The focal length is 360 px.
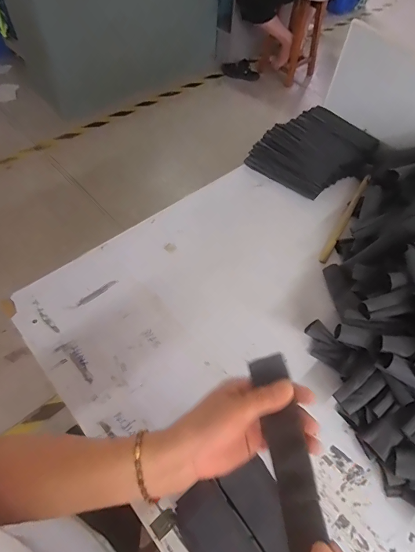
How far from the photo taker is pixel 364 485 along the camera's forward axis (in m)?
0.497

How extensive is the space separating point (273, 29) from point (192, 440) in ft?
8.667

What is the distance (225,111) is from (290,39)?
0.680 m

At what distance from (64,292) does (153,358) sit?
204 mm

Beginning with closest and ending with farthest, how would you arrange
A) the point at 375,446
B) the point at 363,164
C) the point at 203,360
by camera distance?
the point at 375,446, the point at 203,360, the point at 363,164

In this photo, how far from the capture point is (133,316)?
0.624 m

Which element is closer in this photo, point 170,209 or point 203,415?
point 203,415

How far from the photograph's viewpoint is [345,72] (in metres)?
0.841

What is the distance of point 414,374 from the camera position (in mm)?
488

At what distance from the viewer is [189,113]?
85.72 inches

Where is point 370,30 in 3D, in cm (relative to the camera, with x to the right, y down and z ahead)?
(35.0, -52.7, 77.5)

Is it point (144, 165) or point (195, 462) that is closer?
point (195, 462)

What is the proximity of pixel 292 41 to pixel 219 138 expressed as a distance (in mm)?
854

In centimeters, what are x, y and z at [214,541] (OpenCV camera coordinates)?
(0.8, 31.0, 42.1)

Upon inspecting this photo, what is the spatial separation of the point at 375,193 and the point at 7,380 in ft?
4.490

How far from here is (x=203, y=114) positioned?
2184 mm

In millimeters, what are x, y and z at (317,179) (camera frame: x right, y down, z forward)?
(246, -215, 804)

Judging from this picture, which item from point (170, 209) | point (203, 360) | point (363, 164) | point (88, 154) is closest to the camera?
point (203, 360)

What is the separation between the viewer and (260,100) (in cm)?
228.7

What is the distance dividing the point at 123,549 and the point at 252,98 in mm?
2374

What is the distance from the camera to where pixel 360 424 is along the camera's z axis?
52.1 centimetres

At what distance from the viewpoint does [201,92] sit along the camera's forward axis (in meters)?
2.278

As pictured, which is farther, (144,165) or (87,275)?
(144,165)
